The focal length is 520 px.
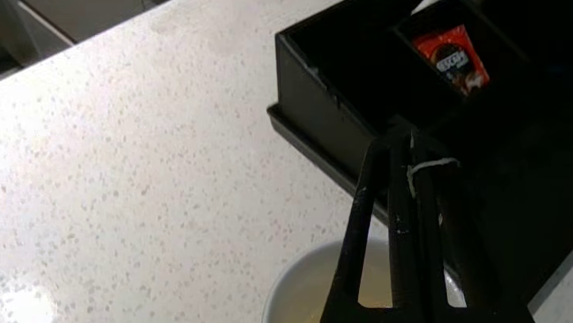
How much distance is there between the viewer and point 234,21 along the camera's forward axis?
52.0 cm

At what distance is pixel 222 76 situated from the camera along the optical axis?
1.540 feet

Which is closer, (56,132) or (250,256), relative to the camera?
(250,256)

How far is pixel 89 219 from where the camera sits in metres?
0.376

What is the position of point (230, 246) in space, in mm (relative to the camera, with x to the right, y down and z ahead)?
(-36, 58, 357)

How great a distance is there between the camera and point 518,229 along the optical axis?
1.143 feet

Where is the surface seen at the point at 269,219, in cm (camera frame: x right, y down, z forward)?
(-1.1, 4.1, 37.0)

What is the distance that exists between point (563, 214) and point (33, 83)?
0.440 metres

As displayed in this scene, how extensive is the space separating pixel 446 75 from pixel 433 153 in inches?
10.51

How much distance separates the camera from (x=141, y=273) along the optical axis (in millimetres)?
347

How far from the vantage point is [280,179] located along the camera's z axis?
0.392 metres

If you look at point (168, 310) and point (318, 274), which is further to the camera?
point (168, 310)

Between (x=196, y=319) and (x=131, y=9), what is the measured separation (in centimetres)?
64.8

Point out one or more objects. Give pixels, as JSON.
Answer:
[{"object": "water", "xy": [307, 311]}]

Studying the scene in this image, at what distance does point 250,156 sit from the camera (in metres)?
0.408

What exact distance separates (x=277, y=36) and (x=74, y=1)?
2.619ft

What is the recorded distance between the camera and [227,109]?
1.446 ft

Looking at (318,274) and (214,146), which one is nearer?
(318,274)
